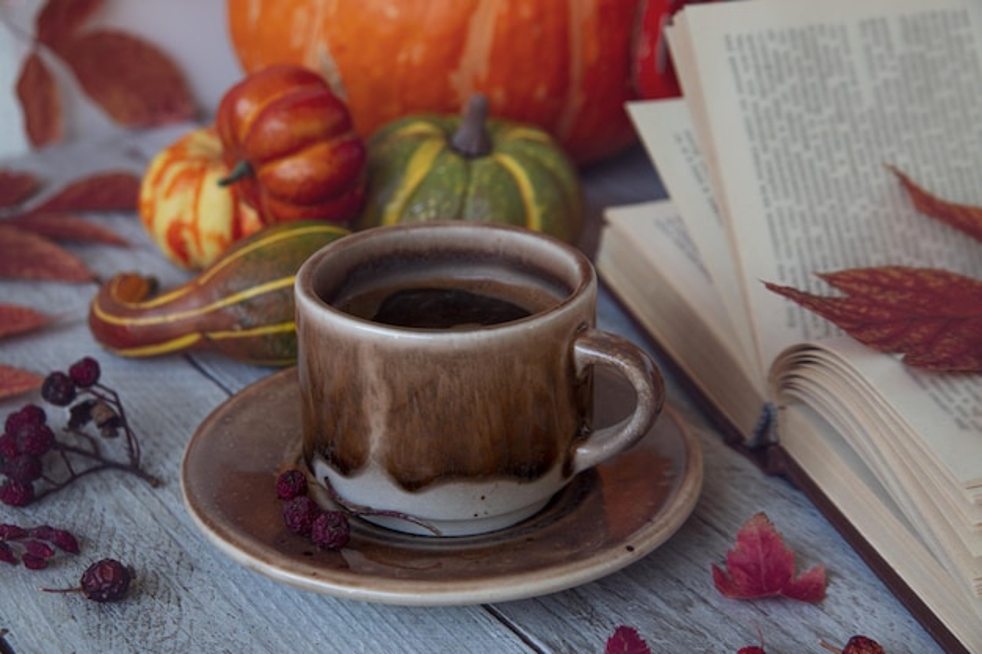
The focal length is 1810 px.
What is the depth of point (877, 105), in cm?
64.1
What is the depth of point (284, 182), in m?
0.66
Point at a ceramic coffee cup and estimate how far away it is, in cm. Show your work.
Location: (455, 375)
Edge pixels: (298, 347), (659, 406)
Apparent size = √((659 - 298)² + (406 - 347)²) = 366 px
Physical size ≈ 10.3 cm
Depth = focal length × physical size / apparent size = 1810 × 10.3 / 366 = 50.9 cm
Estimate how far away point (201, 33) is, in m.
0.90
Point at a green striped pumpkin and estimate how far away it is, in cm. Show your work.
Location: (215, 300)
Edge pixels: (96, 337), (347, 231)
Apparent size = √((347 - 96)² + (337 - 231)²) = 272 px
Physical size ≈ 9.4 cm
Depth = focal length × physical size / apparent size = 1810 × 9.4 / 272 = 62.6 cm
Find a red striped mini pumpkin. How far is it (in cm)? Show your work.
Location: (193, 201)
Edge pixels: (179, 138), (206, 265)
Apparent size = √((206 - 179)² + (265 - 138)²) = 130 px
Physical size ≈ 5.0 cm
Depth = focal length × physical size / apparent size = 1810 × 5.0 / 130 = 69.6 cm
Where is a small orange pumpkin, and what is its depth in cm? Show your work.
Location: (292, 146)
Edge pixels: (243, 79), (345, 223)
Apparent size = √((345 - 243)² + (223 - 79)²) = 176 px
Physical size ≈ 6.5 cm
Depth = focal length × physical size / apparent size = 1810 × 6.5 / 176 = 66.8 cm
